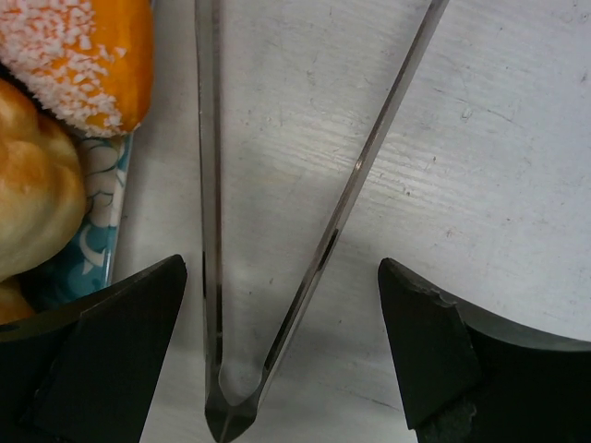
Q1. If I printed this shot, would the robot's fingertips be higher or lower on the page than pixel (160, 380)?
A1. higher

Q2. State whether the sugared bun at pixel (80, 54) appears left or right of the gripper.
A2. left

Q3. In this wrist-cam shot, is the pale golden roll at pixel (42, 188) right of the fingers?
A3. no

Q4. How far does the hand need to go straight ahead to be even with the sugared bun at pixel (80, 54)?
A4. 1.8 centimeters

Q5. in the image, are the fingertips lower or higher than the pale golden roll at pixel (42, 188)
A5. lower

